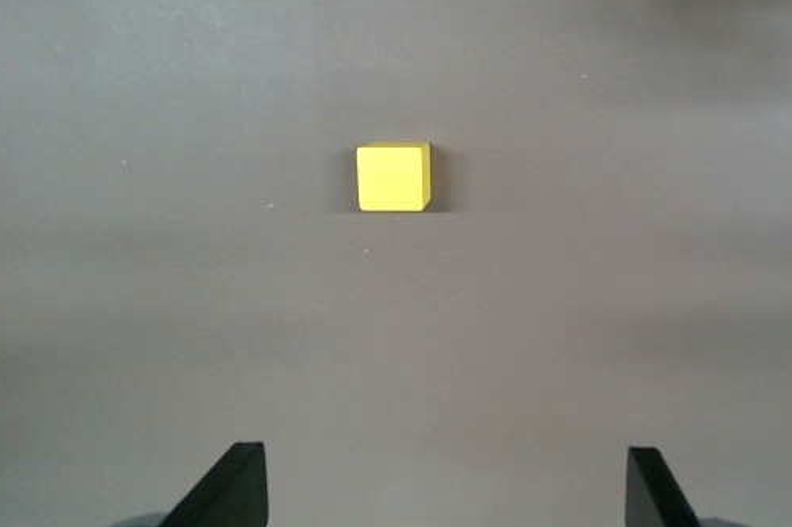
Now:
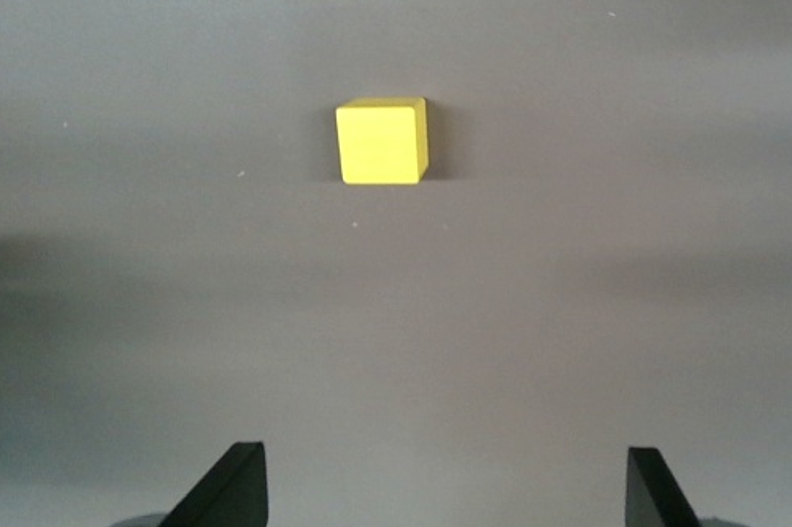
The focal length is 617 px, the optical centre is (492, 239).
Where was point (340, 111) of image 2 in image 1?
[359, 151]
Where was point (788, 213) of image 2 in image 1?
[735, 242]
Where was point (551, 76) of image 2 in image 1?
[534, 126]
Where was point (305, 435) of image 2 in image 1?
[312, 446]
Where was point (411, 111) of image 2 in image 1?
[419, 151]
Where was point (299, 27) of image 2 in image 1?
[327, 84]
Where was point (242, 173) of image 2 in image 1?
[271, 205]
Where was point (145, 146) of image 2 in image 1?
[190, 181]
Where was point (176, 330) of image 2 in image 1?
[203, 346]
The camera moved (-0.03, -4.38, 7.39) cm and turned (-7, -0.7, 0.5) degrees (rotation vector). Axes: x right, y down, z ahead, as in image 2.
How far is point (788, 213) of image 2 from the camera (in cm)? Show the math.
Match in image 1: (735, 242)
Lens distortion: small
With the camera's turn undone = (735, 242) rotated by (7, 0.7, -0.5) degrees = (745, 164)
Disparity in y = 164 - 213 = -49 px
Pixels from centre = 164 - 239 = -75 px
Depth = (focal length · move down - pixels from centre · move ahead) / disparity = (617 · (-4.38) - (-75) · 7.39) / (-49) = (-2702.46 - (-554.25)) / (-49) = -2148.21 / (-49) = 43.8 cm
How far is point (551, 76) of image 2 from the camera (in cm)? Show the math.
Match in image 1: (534, 126)
Lens distortion: small
With the camera's turn undone = (534, 126) rotated by (7, 0.7, -0.5) degrees = (542, 45)
Disparity in y = 45 - 76 = -31 px
Pixels from centre = 45 - 239 = -194 px
Depth = (focal length · move down - pixels from centre · move ahead) / disparity = (617 · (-4.38) - (-194) · 7.39) / (-31) = (-2702.46 - (-1433.66)) / (-31) = -1268.8 / (-31) = 40.9 cm
